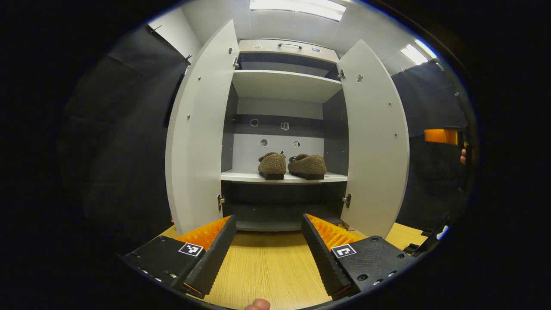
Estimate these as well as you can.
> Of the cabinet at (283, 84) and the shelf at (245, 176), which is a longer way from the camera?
the cabinet
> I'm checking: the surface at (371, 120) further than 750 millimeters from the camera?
nope
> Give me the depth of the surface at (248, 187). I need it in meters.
~0.649 meters
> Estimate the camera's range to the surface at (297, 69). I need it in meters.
~0.558 meters
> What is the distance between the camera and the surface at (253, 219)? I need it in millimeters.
~500 millimeters
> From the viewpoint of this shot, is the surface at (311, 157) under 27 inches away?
yep
